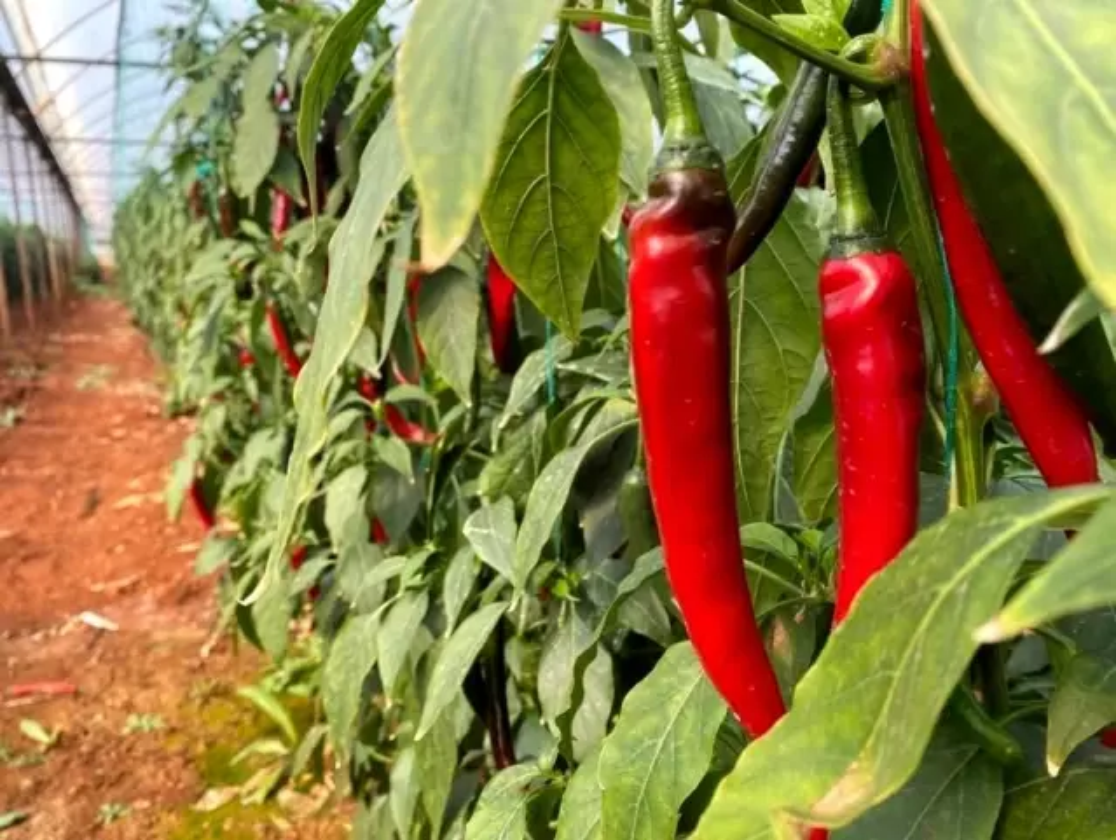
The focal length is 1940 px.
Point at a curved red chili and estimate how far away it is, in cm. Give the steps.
Location: (872, 374)
Edges: (835, 81), (851, 605)
Span in pixels = sqrt((851 - 835)^2 + (605 - 81)^2) = 524 px
Actual span ≈ 12.9 cm
Distance from the camera = focal length * actual span / span in pixels = 1940 * 12.9 / 524 = 47.8 cm
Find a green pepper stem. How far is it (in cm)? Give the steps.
Location: (847, 172)
Edges: (833, 79), (858, 238)
Span in pixels = sqrt((858 - 833)^2 + (238 - 79)^2) = 161 px
Actual span ≈ 4.0 cm
Distance from the camera = focal length * actual span / span in pixels = 1940 * 4.0 / 161 = 48.2 cm
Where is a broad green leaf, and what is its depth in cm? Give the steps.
Location: (339, 325)
Edges: (252, 598), (392, 119)
Span in pixels = sqrt((392 - 252)^2 + (598 - 119)^2) = 499 px
Actual span ≈ 13.1 cm
Distance from the camera = focal length * actual span / span in pixels = 1940 * 13.1 / 499 = 50.9 cm
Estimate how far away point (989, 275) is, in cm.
46.7
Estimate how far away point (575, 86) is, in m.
0.584
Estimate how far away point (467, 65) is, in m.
0.388
